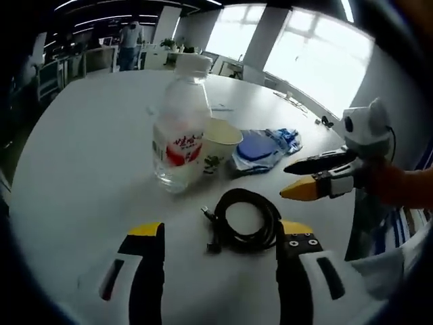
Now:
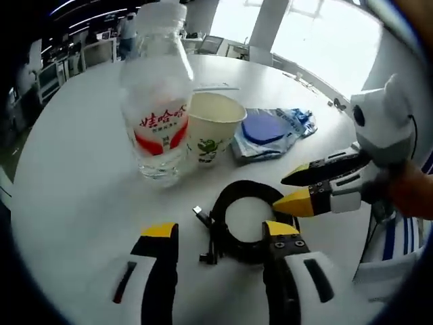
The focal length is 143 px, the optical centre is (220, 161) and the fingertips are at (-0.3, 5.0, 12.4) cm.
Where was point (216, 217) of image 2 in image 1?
[219, 215]
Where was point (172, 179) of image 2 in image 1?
[184, 185]
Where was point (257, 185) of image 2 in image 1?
[249, 192]
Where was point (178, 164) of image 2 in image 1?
[189, 173]
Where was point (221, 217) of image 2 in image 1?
[222, 215]
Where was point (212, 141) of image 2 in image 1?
[216, 157]
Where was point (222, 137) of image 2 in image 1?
[224, 154]
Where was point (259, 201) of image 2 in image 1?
[251, 205]
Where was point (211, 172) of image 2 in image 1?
[211, 182]
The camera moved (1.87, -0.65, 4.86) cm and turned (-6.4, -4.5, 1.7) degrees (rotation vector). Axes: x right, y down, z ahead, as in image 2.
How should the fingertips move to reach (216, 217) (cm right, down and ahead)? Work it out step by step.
Same point in image 1: (219, 215)
Lens distortion: small
Corrected for the turn = (219, 215) rotated by (6.4, 4.5, -1.7) degrees = (231, 197)
Shift in y = 197 - 217 = -20 px
Pixels from centre = 197 - 161 = 36 px
Depth = (focal length · move down - pixels from centre · move ahead) / shift = (143 · (-0.65) - 36 · 4.86) / (-20) = (-92.95 - 174.96) / (-20) = -267.91 / (-20) = 13.4 cm
Right of the camera ≈ -0.4 cm
Down from the camera ≈ 5.5 cm
From the fingertips = (right, down, depth) - fingertips = (-0.4, 5.5, 13.4) - (-0.3, 5.0, 12.4) = (-0.1, 0.5, 1.0) cm
Between the fingers? maybe
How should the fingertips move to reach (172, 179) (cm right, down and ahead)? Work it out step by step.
Same point in image 1: (184, 185)
Lens distortion: small
Corrected for the turn = (184, 185) rotated by (6.4, 4.5, -1.7) degrees = (197, 169)
Shift in x = 197 - 172 = 25 px
Pixels from centre = 197 - 220 = -23 px
Depth = (focal length · move right - pixels from centre · move ahead) / shift = (143 · 1.87 - (-23) · 4.86) / 25 = (267.41 - (-111.78)) / 25 = 379.19 / 25 = 15.2 cm
Right of the camera ≈ -5.4 cm
Down from the camera ≈ 2.0 cm
From the fingertips = (right, down, depth) - fingertips = (-5.4, 2.0, 15.2) - (-0.3, 5.0, 12.4) = (-5.1, -3.0, 2.8) cm
Between the fingers? no
